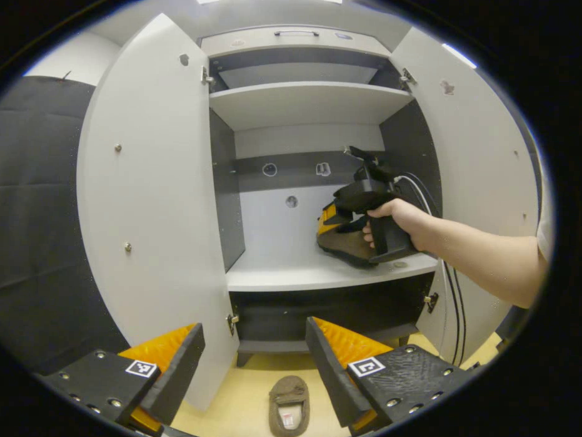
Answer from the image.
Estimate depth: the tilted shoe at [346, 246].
43.7 cm
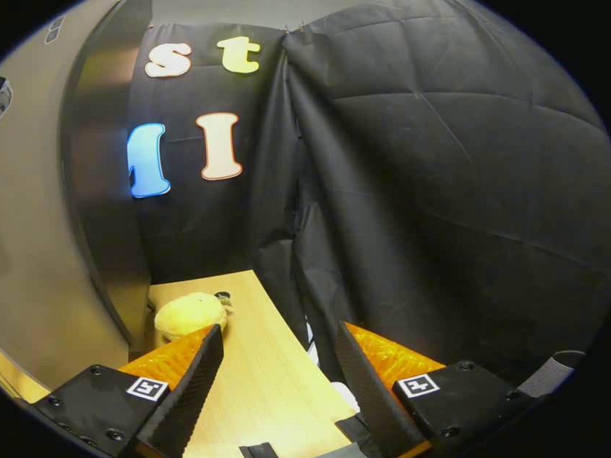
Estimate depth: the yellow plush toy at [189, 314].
44.1 cm
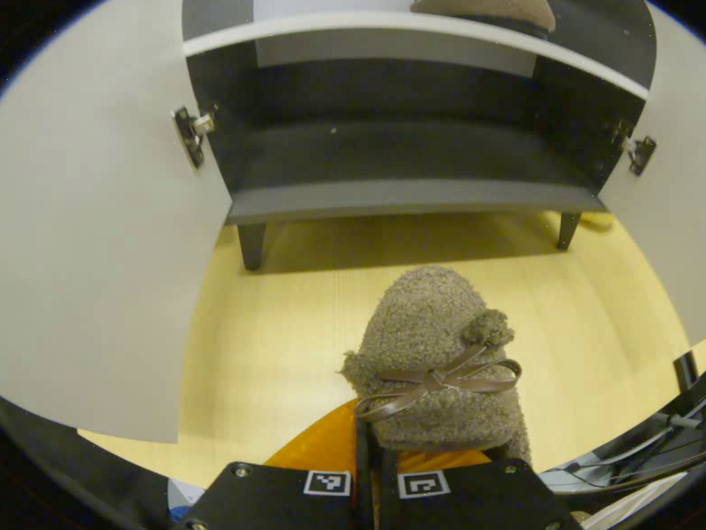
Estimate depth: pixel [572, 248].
33.2 cm
